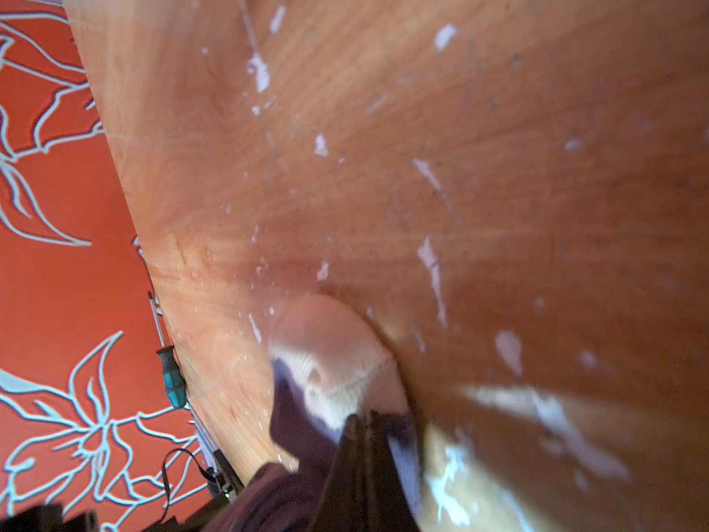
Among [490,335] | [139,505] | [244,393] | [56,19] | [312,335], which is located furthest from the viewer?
[139,505]

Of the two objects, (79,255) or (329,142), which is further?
(79,255)

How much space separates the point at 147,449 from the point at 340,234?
74.4 cm

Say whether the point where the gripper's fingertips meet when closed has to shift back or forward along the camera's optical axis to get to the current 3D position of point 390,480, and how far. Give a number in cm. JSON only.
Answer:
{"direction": "back", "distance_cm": 2.8}

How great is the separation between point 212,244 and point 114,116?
0.333m

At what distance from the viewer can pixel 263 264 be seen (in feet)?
0.524

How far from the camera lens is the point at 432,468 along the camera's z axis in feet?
0.329

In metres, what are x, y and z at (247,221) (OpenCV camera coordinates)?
(-0.057, -0.022, 0.160)

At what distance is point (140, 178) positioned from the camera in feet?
1.238

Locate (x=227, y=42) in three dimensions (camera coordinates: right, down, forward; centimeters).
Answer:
(-5.4, -8.9, 12.6)

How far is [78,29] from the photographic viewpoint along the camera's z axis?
427 millimetres

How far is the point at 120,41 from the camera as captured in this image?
0.269m

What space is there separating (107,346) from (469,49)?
28.55 inches

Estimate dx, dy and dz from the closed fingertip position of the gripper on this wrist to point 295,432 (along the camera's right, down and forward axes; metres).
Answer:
(-0.027, 0.018, 0.034)

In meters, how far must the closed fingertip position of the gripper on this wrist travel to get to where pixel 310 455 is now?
0.040

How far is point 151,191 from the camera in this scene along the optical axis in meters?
0.344

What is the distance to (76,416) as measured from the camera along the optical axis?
55.0cm

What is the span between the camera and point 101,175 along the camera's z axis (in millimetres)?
561

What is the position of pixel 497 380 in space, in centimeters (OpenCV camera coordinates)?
(3.5, 2.6, 7.3)

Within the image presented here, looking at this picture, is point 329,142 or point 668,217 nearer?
point 668,217

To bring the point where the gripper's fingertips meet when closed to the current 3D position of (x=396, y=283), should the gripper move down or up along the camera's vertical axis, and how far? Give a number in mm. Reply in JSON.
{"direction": "up", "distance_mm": 43}

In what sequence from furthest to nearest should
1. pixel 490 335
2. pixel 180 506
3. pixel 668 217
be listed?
pixel 180 506 → pixel 490 335 → pixel 668 217

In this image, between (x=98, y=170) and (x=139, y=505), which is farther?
(x=139, y=505)

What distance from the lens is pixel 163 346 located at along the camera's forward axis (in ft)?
1.954

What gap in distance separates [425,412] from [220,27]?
0.164 m

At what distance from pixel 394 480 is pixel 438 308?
39 millimetres

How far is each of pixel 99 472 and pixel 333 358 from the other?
2.410 feet
